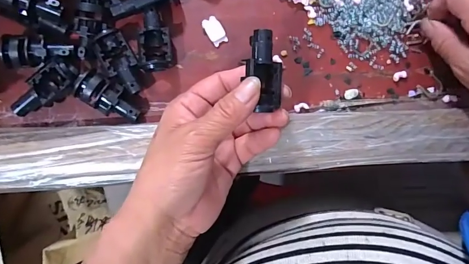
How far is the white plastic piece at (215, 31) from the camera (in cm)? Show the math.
Endpoints: (203, 19), (219, 46)
Actual size ≈ 2.6 cm
Size in pixels = √((219 − 203)² + (46 − 19)²) = 31 px
Focal length ≈ 360 px
Distance = focal length × actual size ÷ size in pixels = 360 × 2.6 ÷ 31 = 30.2 cm
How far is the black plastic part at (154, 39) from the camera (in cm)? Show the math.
Endpoints: (152, 7), (156, 71)
Actual size ≈ 5.2 cm
Size in pixels = √((156 − 152)² + (71 − 7)²) = 64 px
Distance = focal length × actual size ÷ size in pixels = 360 × 5.2 ÷ 64 = 29.2 cm
